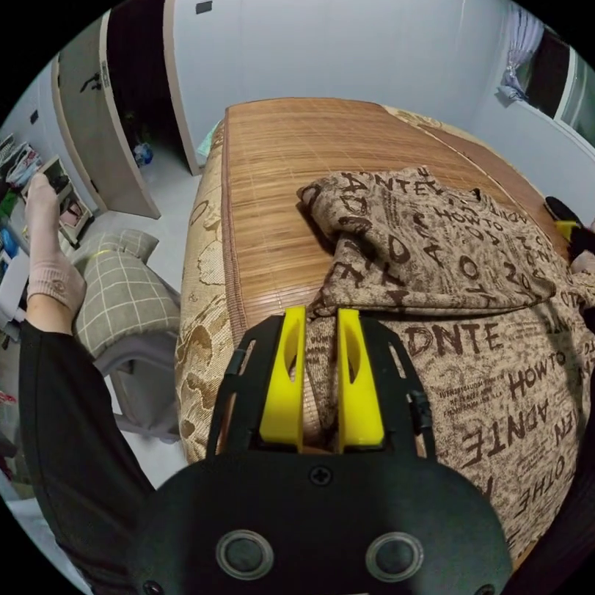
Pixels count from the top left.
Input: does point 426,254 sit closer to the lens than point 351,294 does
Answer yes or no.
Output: No.
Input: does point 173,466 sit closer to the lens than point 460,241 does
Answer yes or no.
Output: No.
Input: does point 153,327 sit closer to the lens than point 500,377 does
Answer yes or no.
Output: No.
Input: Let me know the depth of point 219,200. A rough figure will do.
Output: About 13 inches.
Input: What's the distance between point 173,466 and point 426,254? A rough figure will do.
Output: About 46 inches.
